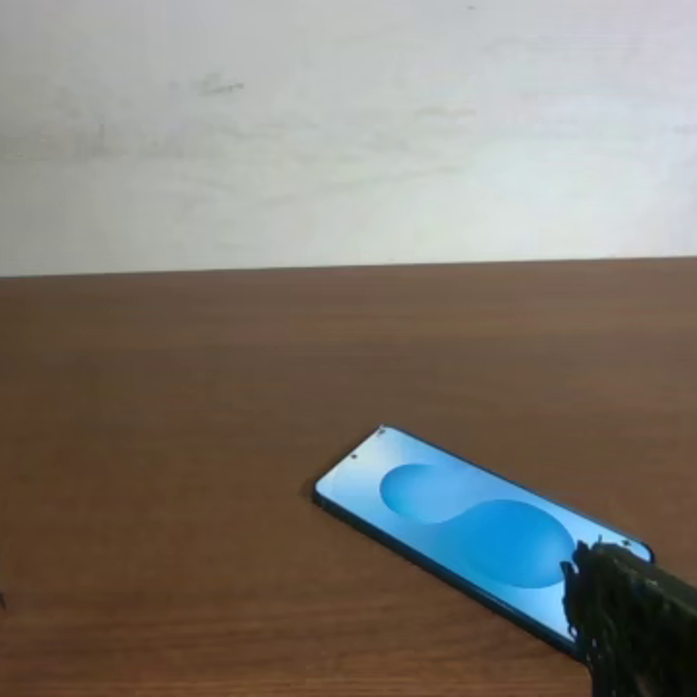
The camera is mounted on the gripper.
Q1. What depth does the camera see the phone at?
A1. It's 31.5 cm away.

Q2. How far left/right must the TCP travel to sit in line with the phone?
A2. Approximately 9.5 cm right.

